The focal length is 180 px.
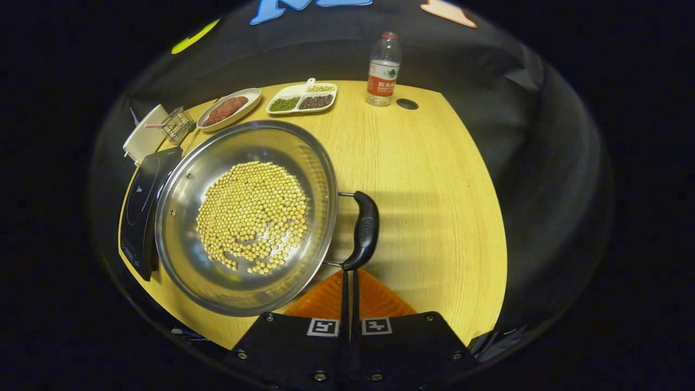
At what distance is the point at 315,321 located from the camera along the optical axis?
6.5cm

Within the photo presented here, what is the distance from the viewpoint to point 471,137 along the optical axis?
30.9cm

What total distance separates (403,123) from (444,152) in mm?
111

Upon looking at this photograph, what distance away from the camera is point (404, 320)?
64 mm

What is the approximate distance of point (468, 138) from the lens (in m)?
0.31

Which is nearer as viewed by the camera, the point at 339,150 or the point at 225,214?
the point at 225,214

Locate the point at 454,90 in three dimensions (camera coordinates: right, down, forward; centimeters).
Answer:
(34.4, -40.1, 38.0)

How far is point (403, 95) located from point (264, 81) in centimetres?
45.8

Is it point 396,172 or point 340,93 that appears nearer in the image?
point 396,172

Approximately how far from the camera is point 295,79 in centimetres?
41.9

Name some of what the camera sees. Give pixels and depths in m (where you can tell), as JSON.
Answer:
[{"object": "round shiny steel pot", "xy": [179, 227]}, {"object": "pale yellow wooden table", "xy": [434, 180], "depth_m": 0.247}, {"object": "cooktop", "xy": [139, 209]}]

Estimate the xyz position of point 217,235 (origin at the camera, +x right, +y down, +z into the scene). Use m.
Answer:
(-0.183, 0.057, 0.188)

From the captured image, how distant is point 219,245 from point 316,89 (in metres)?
0.45

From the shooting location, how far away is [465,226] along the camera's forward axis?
0.21m

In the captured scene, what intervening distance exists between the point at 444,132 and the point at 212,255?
48.3 cm

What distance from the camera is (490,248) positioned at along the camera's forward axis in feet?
0.62

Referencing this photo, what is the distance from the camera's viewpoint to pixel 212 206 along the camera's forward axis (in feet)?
0.68

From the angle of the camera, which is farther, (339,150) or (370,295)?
(339,150)
